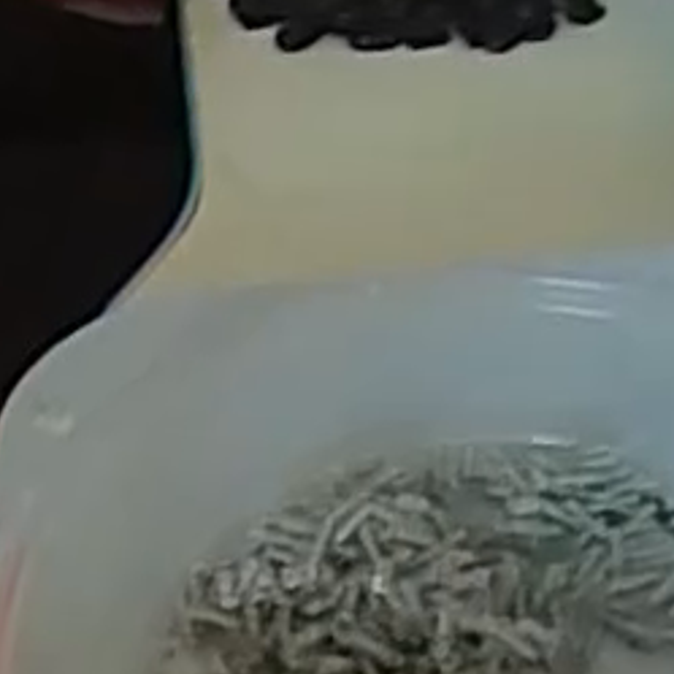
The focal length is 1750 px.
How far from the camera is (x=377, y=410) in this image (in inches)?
16.40

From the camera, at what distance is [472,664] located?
1.096 feet

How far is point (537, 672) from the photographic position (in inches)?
13.18

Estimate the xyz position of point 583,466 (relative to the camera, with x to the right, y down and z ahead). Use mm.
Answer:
(54, 28, 384)

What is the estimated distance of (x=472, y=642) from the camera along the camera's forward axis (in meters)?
0.337

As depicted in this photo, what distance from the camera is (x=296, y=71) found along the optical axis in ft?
2.407

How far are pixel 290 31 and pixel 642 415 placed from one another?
36.2 cm

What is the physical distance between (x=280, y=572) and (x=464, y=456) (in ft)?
0.187

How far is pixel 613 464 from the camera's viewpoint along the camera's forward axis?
38.4 cm

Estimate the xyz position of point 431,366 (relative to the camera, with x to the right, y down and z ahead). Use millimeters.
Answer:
(22, 7, 408)

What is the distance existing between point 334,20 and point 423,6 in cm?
4.4

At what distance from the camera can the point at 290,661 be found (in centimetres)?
34.7

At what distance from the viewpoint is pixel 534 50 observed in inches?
27.80

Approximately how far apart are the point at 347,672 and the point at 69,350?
12.6cm

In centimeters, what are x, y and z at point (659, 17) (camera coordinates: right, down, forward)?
(13.7, -13.5, 72.9)

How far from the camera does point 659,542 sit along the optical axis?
14.73 inches
